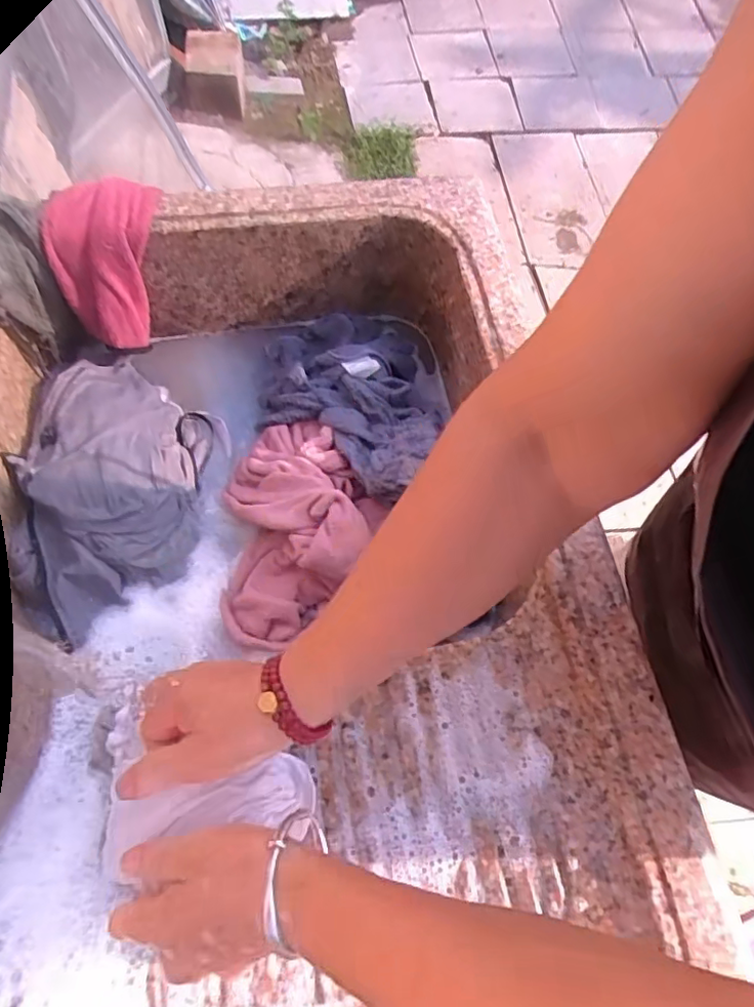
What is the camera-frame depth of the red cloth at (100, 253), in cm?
56.0
